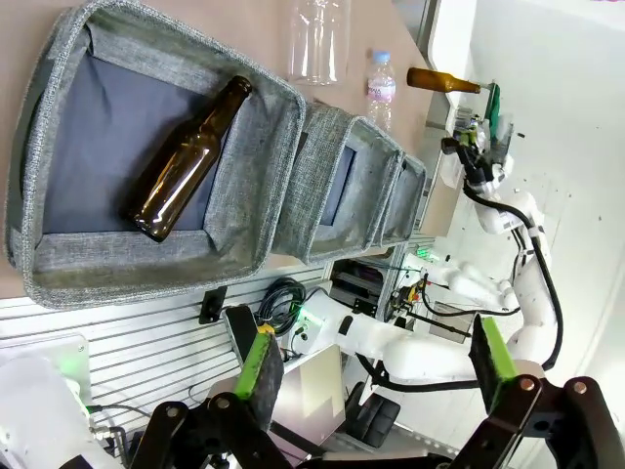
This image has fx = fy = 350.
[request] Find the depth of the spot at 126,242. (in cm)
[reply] 33.2 centimetres.
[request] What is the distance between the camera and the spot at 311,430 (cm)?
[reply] 114.8 centimetres.
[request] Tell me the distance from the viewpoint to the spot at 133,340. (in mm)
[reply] 544 millimetres.
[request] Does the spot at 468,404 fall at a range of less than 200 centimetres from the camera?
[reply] No.
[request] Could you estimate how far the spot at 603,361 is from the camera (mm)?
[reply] 2630 millimetres.
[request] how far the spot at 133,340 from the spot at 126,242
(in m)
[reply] 0.297 metres.
